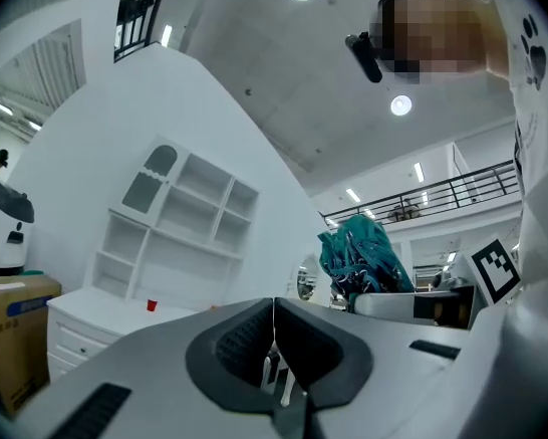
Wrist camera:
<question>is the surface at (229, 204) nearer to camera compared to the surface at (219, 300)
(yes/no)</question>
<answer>No</answer>
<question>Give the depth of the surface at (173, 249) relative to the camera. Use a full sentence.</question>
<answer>The surface at (173, 249) appears at a camera distance of 1.09 m.</answer>
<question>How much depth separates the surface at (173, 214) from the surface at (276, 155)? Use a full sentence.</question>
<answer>The depth of the surface at (276, 155) minus the depth of the surface at (173, 214) comes out to 0.95 m.</answer>
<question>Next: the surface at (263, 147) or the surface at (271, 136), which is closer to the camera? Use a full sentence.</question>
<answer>In the comparison between the surface at (263, 147) and the surface at (271, 136), the closer to the camera is the surface at (263, 147).</answer>
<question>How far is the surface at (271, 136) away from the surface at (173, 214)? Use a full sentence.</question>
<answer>Taking depth into account, the surface at (271, 136) and the surface at (173, 214) are 4.58 m apart.</answer>
